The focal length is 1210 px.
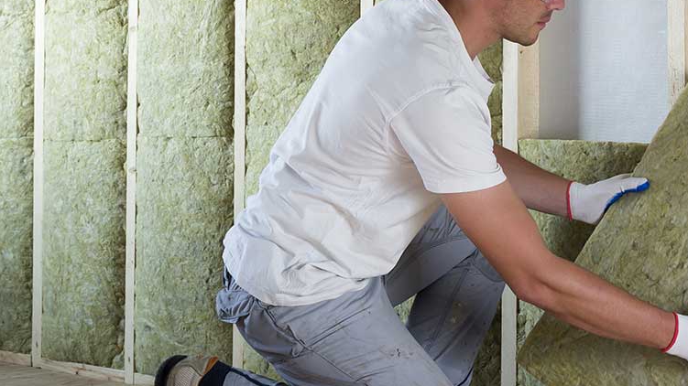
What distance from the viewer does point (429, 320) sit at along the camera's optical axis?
2.77 m

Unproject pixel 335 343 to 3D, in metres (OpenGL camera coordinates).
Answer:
(-0.02, -0.30, -2.40)

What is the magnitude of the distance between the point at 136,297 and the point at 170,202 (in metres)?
0.34

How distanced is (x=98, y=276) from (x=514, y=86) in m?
1.62

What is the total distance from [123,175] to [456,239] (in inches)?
55.7

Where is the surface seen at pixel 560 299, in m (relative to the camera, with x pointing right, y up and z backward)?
(0.40, -0.20, -2.25)

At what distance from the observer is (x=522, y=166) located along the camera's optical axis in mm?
2709

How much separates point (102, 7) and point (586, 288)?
219cm

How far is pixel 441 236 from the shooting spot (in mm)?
2796

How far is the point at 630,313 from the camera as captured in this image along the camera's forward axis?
7.35 ft

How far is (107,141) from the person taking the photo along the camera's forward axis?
3.84m

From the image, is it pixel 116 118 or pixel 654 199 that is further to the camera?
pixel 116 118

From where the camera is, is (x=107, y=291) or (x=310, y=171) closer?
(x=310, y=171)

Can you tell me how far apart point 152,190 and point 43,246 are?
542 millimetres

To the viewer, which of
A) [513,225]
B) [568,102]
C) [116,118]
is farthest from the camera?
[116,118]

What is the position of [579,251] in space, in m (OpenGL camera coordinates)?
(0.54, -0.13, -2.77)

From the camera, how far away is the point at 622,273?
2.52 m

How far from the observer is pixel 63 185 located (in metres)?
3.96

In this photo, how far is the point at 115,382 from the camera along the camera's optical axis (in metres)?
3.80

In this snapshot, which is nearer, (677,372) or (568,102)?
(677,372)

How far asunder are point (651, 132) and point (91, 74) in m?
1.89

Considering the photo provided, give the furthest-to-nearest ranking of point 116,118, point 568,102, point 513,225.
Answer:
point 116,118
point 568,102
point 513,225

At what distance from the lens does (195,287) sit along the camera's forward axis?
361cm
